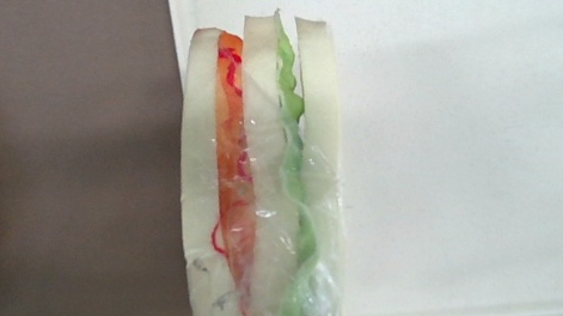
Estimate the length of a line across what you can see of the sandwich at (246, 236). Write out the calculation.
Physical span ~ 4.4 cm
Endpoints: (183, 239), (343, 233)
Span in the image = sqrt((343 - 183)**2 + (239 - 233)**2) = 160 px
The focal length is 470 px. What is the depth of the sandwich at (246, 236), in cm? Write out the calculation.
Depth = focal length * physical span / span in the image = 470 * 4.4 / 160 = 12.9 cm
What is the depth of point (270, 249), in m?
0.12
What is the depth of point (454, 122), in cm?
28.6
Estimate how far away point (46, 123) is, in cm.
28.4
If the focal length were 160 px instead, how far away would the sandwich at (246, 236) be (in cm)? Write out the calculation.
Depth = focal length * physical span / span in the image = 160 * 4.4 / 160 = 4.4 cm
